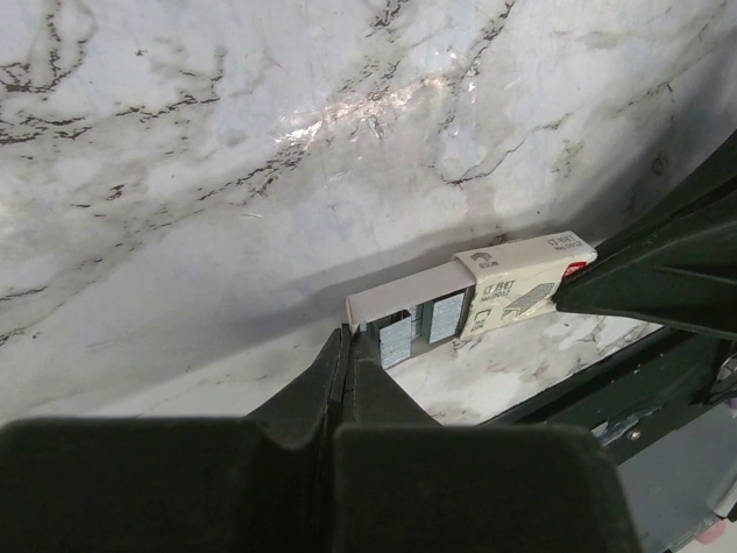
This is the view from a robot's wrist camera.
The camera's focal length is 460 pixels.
[INFO] pixel <390, 240> range from camera: 16 cm
[INFO] nearest pick (pixel <238, 71>, pixel <99, 383>): Pixel <238, 71>
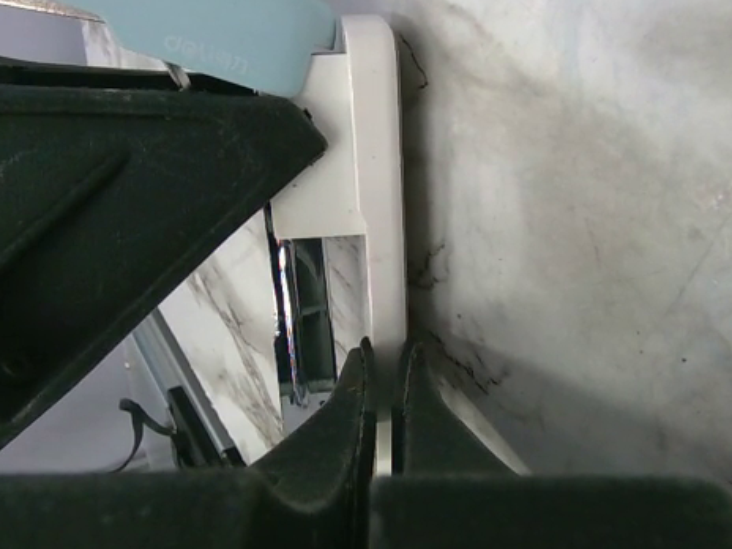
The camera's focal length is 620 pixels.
[INFO] pixel <3, 76> range from camera: 14 cm
[INFO] nearest pick (pixel <650, 179>, pixel <474, 306>): Pixel <650, 179>
